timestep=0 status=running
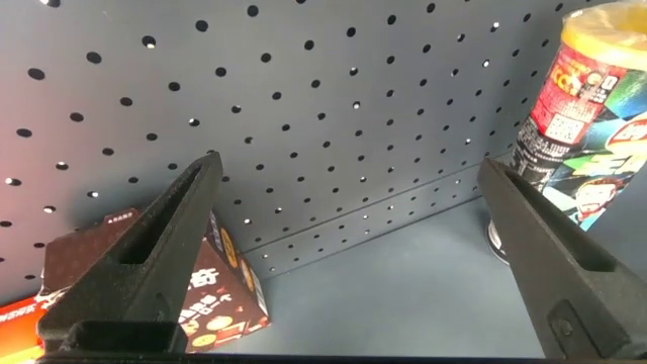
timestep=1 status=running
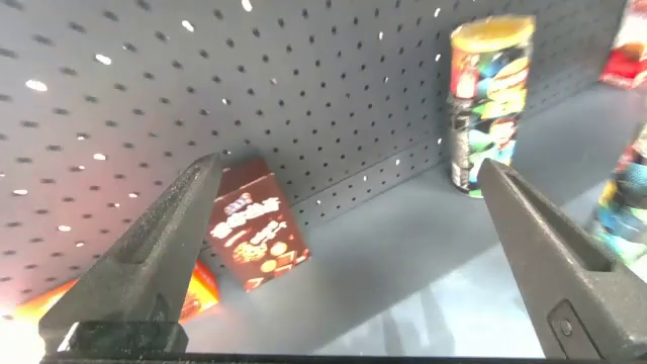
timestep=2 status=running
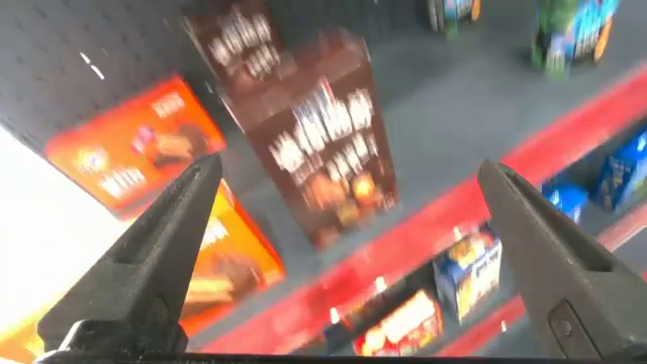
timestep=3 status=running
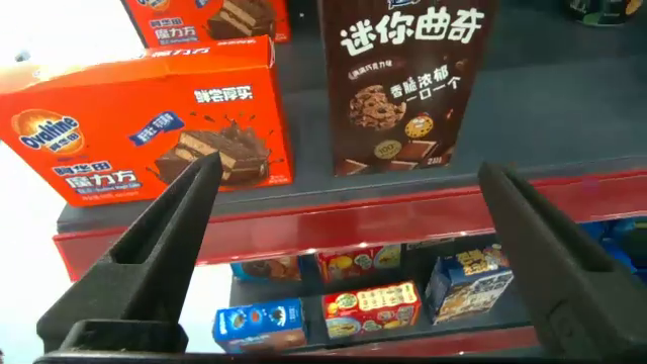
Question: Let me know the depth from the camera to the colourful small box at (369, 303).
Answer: Approx. 507 millimeters

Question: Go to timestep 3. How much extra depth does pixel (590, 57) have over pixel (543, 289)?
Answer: Approx. 252 millimeters

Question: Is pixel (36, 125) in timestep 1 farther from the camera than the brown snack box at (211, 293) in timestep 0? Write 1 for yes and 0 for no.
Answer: 1

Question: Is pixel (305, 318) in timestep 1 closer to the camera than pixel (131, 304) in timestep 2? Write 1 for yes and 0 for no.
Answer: 0

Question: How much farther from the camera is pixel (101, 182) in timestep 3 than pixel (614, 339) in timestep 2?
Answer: 174 millimeters

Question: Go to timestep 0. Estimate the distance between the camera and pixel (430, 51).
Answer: Approx. 212 millimeters

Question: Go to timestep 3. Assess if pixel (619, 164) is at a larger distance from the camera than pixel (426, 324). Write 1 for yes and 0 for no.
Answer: 0

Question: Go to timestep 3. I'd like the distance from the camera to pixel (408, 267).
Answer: Approx. 611 millimeters

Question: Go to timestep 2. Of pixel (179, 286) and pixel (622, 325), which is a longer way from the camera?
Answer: Pixel (179, 286)

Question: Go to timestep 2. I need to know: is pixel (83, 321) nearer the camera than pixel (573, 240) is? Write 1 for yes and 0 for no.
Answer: 1

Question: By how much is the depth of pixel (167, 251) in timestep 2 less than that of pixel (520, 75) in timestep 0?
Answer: 179 millimeters

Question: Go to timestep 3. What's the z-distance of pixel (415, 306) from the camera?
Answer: Approx. 508 millimeters

